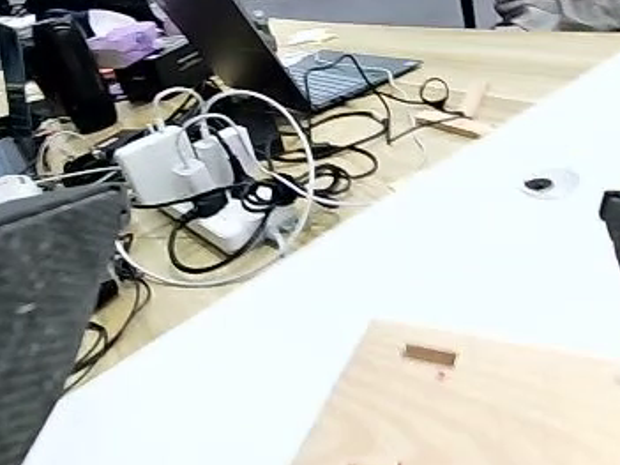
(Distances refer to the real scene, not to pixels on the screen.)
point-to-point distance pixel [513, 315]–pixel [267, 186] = 28.4 cm.
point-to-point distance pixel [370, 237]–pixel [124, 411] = 24.0 cm.
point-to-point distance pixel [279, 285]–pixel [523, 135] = 33.1 cm.
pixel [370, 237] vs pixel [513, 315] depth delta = 12.7 cm.
